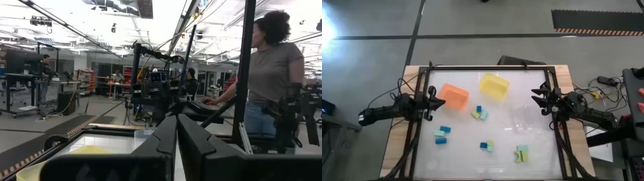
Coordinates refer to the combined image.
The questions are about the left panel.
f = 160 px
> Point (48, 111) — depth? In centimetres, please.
About 290.2 centimetres from the camera.
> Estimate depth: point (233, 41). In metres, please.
About 3.901 metres from the camera.
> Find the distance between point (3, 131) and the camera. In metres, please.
It's 2.102 metres away.
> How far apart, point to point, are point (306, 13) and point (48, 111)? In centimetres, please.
I'd say 467.7 centimetres.
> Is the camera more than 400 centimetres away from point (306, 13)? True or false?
False.
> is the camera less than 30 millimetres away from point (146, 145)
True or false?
False.
